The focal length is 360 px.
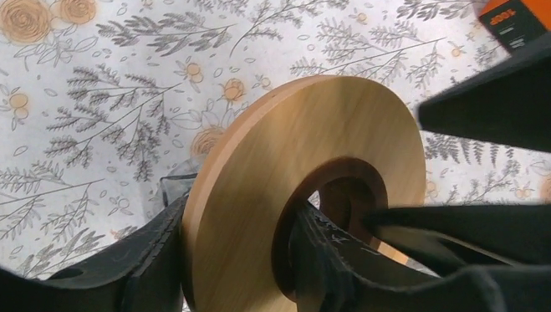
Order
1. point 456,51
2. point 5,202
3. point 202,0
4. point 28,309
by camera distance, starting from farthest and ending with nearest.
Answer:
1. point 456,51
2. point 202,0
3. point 5,202
4. point 28,309

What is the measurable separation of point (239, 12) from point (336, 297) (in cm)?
29.1

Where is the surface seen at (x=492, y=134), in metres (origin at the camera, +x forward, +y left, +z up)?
(0.148, -0.086, 0.009)

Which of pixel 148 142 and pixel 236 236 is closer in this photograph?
pixel 236 236

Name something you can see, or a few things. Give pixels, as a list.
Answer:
- wooden ring (296, 140)

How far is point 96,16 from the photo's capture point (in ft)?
0.937

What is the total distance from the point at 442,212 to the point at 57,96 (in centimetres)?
28.5

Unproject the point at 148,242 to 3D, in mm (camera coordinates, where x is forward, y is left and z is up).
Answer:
(90, 33, -22)

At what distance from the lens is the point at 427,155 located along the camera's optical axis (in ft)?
1.186

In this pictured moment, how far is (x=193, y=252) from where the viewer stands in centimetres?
10.4

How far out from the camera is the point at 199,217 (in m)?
0.104

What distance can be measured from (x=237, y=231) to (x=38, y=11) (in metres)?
0.278

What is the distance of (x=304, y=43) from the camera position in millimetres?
334

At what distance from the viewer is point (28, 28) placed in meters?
0.271

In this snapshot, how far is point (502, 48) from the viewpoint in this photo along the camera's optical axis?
1.294 ft

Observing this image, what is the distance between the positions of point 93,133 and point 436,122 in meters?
0.247

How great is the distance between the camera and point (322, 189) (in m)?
0.157

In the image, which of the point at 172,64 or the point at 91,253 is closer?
the point at 91,253
